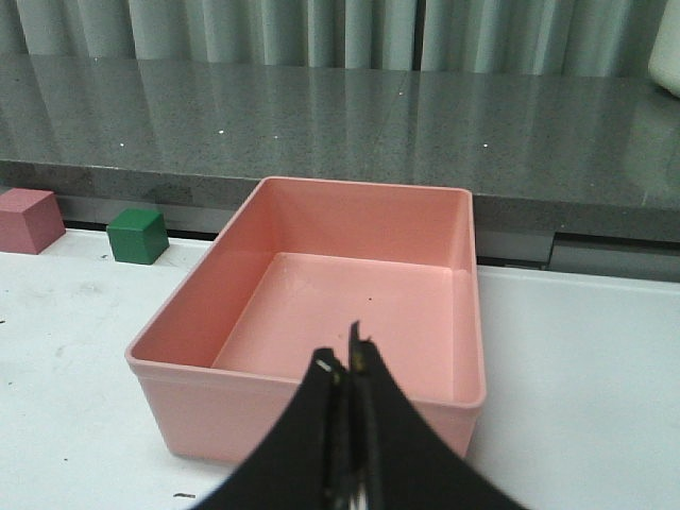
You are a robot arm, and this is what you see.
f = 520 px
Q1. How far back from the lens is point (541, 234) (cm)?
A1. about 61.1 centimeters

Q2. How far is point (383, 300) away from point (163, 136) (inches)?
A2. about 16.4 inches

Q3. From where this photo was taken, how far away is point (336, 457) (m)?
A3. about 0.082 meters

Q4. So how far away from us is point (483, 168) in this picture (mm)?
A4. about 658 millimeters

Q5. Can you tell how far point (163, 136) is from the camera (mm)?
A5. about 761 millimeters

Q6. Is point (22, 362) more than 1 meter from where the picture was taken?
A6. nope

